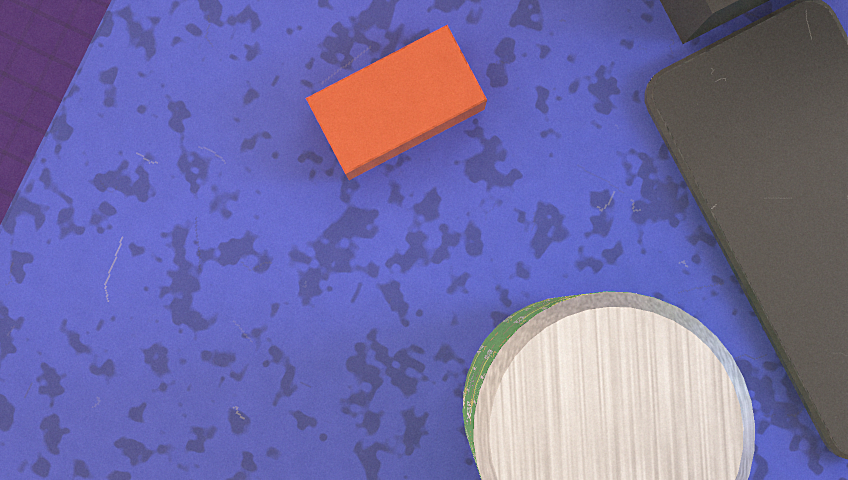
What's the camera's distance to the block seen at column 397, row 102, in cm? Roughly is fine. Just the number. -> 45
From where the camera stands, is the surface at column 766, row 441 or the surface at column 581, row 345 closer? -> surface at column 581, row 345
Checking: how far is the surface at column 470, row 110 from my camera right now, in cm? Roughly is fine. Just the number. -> 46
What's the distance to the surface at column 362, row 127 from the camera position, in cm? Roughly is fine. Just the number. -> 45
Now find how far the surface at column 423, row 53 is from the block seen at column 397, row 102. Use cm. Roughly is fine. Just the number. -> 2
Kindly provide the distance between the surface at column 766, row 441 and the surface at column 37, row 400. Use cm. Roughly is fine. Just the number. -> 25
